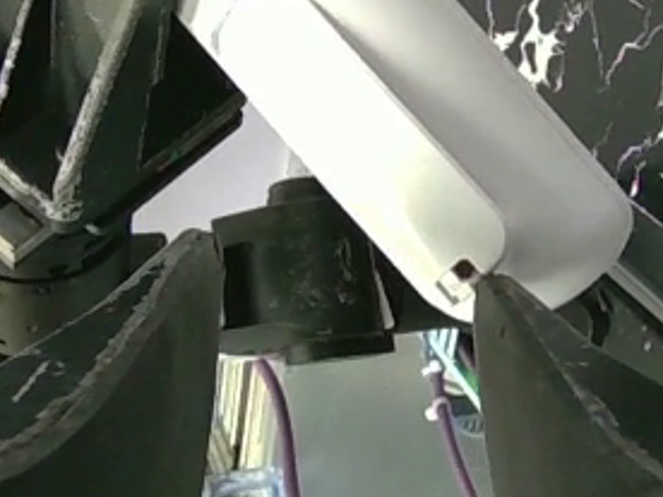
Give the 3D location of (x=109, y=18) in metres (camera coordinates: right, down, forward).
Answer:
(-0.040, -0.041, 0.166)

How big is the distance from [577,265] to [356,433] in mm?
577

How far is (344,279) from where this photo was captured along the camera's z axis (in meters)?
0.439

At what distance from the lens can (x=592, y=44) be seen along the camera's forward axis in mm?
430

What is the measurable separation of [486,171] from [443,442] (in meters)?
0.462

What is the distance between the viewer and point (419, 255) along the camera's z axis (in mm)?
157

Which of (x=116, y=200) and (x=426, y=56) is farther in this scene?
(x=116, y=200)

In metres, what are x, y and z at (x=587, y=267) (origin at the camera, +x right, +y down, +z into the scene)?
(0.042, 0.003, 0.153)

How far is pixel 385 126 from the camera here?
148 mm

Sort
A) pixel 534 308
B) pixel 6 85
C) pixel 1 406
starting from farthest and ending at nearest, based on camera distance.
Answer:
pixel 6 85
pixel 534 308
pixel 1 406

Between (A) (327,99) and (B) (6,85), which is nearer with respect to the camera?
(A) (327,99)

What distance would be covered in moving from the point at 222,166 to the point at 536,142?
65.4cm

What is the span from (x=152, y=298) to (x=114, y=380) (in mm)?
32

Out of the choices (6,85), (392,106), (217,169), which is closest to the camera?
(392,106)

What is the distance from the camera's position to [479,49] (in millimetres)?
149

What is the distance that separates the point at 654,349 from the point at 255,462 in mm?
614

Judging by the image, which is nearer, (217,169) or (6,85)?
(6,85)

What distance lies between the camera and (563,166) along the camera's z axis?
149mm

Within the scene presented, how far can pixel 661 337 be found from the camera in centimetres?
40.3

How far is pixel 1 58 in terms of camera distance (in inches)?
7.78

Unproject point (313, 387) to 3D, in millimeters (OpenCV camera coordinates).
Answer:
(-14, 114, 795)

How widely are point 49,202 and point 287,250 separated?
25.6cm

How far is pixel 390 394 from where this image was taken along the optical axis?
65.2 cm
